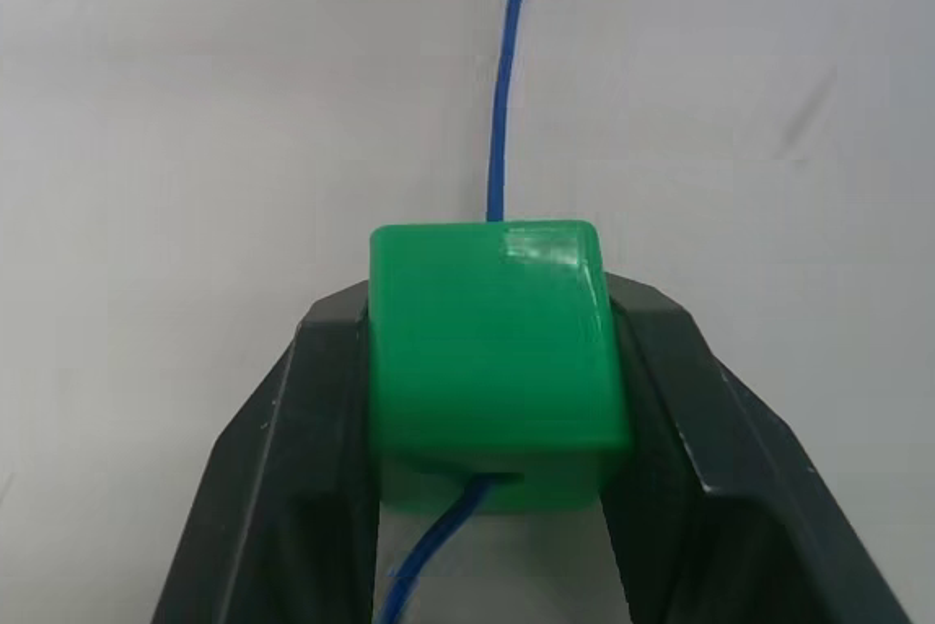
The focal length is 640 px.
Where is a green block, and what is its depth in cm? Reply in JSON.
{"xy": [494, 364], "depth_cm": 6.9}
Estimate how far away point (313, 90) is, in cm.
12.9
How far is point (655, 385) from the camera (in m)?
0.06
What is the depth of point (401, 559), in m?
0.08
